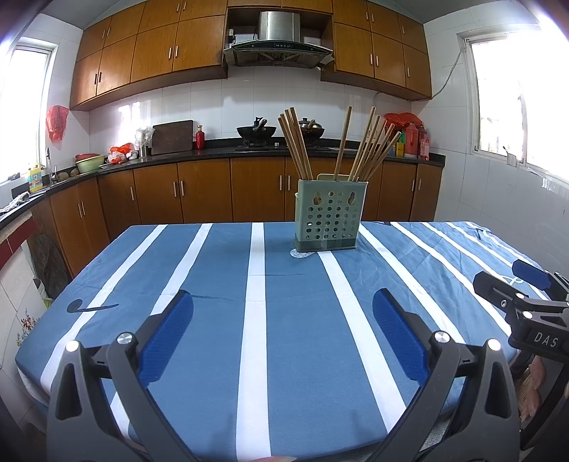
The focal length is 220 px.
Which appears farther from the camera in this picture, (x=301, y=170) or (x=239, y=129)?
(x=239, y=129)

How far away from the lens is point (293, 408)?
151 millimetres

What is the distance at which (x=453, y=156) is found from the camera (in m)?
1.469

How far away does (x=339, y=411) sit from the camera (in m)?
0.144

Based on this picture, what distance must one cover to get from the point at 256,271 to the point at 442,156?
2148mm

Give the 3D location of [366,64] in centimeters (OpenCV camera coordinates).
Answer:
(70.8, -145.1, 137.1)

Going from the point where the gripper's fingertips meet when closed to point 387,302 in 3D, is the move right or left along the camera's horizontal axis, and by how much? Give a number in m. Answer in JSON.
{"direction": "right", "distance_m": 0.052}

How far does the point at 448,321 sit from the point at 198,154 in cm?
157.7

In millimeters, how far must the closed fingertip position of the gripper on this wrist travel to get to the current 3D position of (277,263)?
253

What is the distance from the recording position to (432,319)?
241mm

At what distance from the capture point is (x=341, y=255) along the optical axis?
0.413m

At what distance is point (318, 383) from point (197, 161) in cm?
146.3

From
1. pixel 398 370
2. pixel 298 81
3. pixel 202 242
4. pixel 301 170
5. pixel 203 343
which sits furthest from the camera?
pixel 298 81

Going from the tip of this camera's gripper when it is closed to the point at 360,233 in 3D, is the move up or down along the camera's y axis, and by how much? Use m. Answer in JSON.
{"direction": "up", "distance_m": 0.031}

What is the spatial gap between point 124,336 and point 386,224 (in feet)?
2.067

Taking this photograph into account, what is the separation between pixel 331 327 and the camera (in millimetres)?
247

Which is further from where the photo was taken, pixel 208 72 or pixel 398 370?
pixel 208 72

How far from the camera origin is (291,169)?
1471mm

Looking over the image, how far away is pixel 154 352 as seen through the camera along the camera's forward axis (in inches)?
2.60

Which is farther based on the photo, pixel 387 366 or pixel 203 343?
pixel 203 343

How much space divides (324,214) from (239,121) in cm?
175.1

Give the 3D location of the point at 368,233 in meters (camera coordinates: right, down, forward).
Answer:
(0.208, 0.003, 0.512)

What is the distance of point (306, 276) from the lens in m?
0.349

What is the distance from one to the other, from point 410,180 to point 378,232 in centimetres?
147.6

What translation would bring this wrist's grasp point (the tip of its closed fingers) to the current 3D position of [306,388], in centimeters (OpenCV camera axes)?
(2.1, 11.6, 4.0)

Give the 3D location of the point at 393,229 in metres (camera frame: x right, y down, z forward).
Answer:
(0.299, -0.008, 0.544)

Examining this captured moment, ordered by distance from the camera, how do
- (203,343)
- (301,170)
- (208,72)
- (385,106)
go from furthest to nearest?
(385,106), (208,72), (301,170), (203,343)
